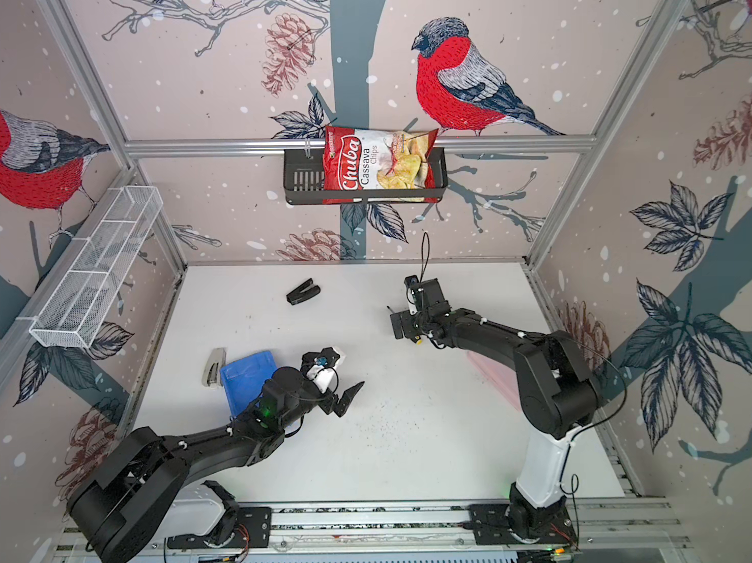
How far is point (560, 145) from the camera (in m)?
0.947
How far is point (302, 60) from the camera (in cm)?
82.9
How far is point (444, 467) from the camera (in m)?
0.835
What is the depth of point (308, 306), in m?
1.116
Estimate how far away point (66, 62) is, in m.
0.774
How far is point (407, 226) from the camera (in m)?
1.187
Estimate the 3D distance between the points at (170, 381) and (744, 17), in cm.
133.8
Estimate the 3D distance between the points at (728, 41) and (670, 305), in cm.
46.8
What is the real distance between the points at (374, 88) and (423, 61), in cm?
12.0
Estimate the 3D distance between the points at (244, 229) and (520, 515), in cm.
100.6
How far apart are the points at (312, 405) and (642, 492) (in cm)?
78.0
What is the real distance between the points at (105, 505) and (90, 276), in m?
0.513
